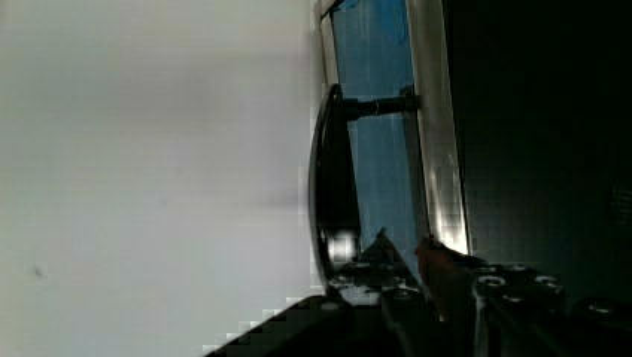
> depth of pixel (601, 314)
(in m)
around 0.106 meters
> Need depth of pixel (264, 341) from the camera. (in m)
around 0.091 meters
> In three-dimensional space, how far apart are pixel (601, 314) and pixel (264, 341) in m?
around 0.077 meters
